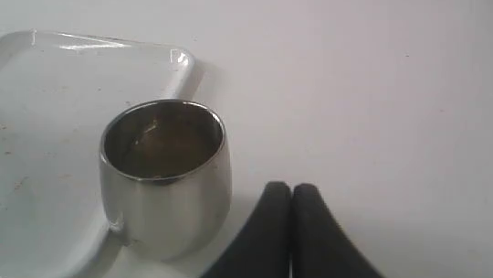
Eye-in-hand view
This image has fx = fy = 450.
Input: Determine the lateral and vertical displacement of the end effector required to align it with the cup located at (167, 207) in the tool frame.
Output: Left: 6.7 centimeters / down: 7.6 centimeters
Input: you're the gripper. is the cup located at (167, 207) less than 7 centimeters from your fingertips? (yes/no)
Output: No
